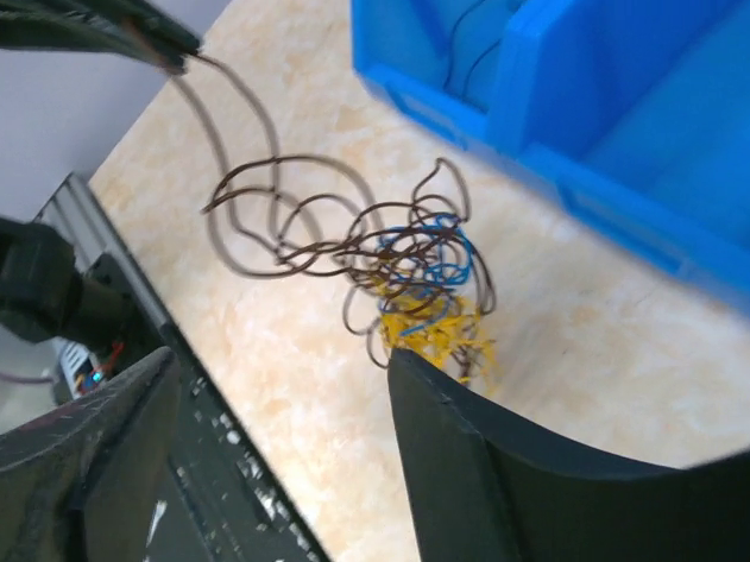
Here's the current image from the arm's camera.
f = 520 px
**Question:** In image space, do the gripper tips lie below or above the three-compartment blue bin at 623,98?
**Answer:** In the photo, the gripper tips are below the three-compartment blue bin at 623,98.

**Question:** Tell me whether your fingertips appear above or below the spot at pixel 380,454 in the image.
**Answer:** In the image, the fingertips are above the spot at pixel 380,454.

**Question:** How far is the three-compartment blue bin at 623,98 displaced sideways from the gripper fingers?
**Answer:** 19.8 cm to the right, roughly.

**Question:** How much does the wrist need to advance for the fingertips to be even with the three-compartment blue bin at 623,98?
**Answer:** Approx. 20.0 cm.

